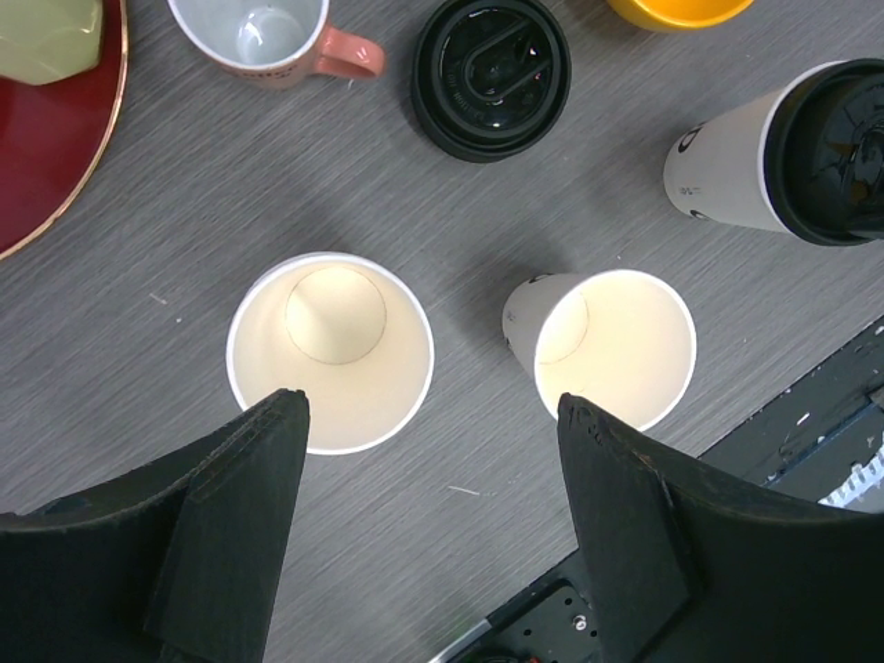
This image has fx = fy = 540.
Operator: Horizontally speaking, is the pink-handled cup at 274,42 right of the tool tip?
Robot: nope
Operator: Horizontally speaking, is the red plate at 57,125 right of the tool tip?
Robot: nope
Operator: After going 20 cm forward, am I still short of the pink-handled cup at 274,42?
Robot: yep
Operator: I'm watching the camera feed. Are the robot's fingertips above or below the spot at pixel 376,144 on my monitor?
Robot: below
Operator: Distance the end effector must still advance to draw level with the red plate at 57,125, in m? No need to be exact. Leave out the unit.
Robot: 0.20
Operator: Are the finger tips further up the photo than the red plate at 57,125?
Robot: nope
